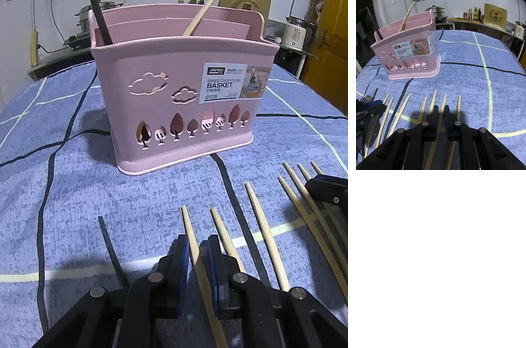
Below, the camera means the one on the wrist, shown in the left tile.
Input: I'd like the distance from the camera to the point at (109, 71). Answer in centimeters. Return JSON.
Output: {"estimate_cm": 10.0}
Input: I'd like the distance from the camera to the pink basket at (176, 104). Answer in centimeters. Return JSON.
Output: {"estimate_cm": 13.5}
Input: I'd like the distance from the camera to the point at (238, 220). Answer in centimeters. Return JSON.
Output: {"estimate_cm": 13.3}
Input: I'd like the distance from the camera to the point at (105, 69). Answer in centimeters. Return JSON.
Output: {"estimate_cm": 9.9}
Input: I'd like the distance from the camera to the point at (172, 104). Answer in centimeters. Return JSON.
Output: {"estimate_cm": 13.3}
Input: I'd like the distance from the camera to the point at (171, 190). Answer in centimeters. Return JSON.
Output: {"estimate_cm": 15.1}
